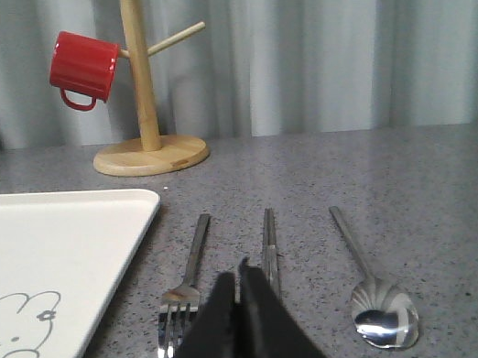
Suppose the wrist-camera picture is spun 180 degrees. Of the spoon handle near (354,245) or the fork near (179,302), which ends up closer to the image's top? The fork
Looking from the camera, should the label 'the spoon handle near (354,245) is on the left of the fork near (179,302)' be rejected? Yes
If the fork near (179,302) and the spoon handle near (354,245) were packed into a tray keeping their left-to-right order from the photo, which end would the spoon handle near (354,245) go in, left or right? Right
